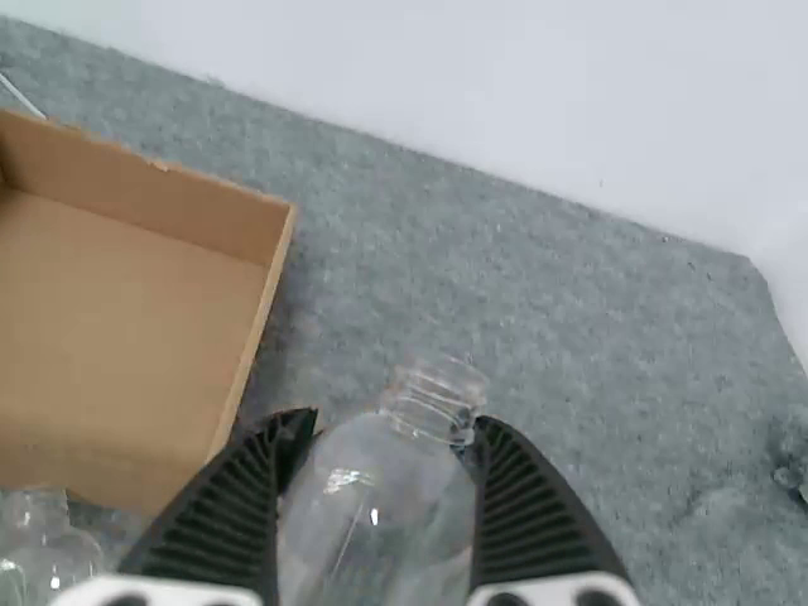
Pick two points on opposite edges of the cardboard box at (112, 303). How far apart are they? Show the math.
Actual span ≈ 15.2 cm
Edges: (65, 487), (149, 160)
Span in the image = √((149 - 65)² + (487 - 160)²) = 338 px
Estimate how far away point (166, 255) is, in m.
0.308
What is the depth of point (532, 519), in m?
0.091
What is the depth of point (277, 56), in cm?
42.9
